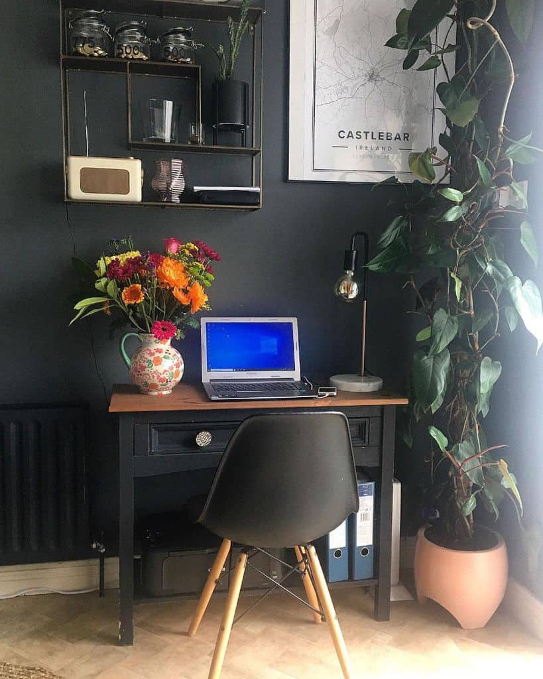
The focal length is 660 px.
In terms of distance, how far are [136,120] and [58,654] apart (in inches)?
73.0

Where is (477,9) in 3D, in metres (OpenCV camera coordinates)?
(0.75, -1.21, 2.41)

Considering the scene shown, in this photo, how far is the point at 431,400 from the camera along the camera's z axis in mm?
2150

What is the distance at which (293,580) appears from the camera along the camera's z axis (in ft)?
8.09

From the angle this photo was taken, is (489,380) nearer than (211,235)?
Yes

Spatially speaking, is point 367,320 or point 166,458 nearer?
point 166,458

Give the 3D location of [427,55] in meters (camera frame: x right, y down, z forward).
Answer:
(0.61, -1.12, 2.58)

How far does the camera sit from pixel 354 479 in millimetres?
1842

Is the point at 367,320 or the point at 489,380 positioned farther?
the point at 367,320

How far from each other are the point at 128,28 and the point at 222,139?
494mm

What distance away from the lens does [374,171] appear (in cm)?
260

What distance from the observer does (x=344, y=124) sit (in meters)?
2.56

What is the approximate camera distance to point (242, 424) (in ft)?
5.46

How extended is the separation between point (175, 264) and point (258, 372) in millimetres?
553

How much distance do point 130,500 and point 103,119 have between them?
1.37 meters

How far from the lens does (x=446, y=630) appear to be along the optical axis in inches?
90.4

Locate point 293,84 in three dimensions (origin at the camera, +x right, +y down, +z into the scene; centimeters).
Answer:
(8, -97, 251)

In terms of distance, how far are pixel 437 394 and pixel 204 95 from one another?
139 centimetres

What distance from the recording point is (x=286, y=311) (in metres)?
2.62

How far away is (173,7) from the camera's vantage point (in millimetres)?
2334

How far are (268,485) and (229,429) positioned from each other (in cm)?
45
